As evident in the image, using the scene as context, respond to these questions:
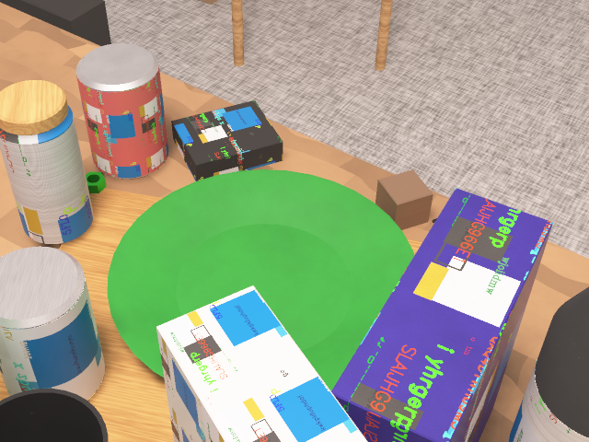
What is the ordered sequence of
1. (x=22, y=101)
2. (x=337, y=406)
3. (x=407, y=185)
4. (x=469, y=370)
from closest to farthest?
(x=337, y=406)
(x=469, y=370)
(x=22, y=101)
(x=407, y=185)

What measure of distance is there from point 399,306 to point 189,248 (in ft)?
1.084

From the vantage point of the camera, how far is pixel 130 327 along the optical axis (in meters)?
0.664

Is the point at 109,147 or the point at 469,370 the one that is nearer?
the point at 469,370

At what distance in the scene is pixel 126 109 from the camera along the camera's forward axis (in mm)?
755

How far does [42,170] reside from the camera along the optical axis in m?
0.686

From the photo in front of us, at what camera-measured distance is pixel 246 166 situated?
0.823m

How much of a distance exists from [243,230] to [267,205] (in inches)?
1.36

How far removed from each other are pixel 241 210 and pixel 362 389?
15.09 inches

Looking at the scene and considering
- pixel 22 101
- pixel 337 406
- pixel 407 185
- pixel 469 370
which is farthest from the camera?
pixel 407 185

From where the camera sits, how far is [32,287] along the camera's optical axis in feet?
1.876

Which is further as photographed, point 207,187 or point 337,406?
point 207,187

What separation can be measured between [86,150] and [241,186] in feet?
0.571

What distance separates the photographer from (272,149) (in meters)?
0.823

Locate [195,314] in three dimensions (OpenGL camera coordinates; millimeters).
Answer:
(-50, -47, -431)

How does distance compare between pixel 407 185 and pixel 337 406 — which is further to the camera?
pixel 407 185

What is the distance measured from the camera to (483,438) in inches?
24.44

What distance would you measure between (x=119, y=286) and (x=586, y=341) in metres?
0.393

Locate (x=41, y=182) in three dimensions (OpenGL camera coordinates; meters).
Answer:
(-0.207, 0.031, -0.694)

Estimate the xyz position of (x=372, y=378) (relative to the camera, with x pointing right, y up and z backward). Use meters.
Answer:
(0.038, -0.077, -0.417)

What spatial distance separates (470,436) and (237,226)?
325mm

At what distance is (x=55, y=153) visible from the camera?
681 millimetres

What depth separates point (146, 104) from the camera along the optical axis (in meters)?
0.764
